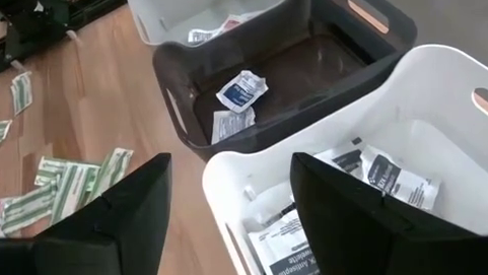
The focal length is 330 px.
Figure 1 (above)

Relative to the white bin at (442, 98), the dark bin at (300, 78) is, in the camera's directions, 7.6 centimeters to the left, 2.4 centimeters up and 10.3 centimeters forward.
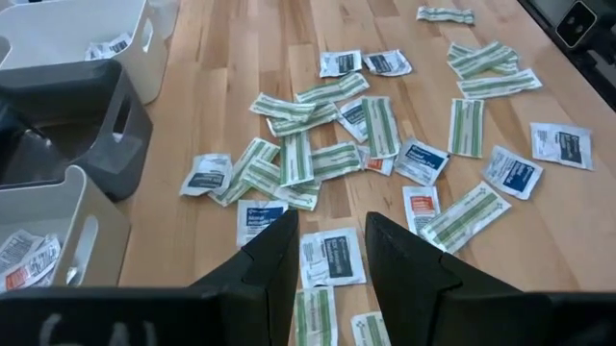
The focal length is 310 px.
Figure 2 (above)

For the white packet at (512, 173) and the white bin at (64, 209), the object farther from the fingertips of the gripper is the white bin.
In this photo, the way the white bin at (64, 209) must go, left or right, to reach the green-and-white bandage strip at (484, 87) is right.
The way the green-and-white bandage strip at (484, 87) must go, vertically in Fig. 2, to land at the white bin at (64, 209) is down.
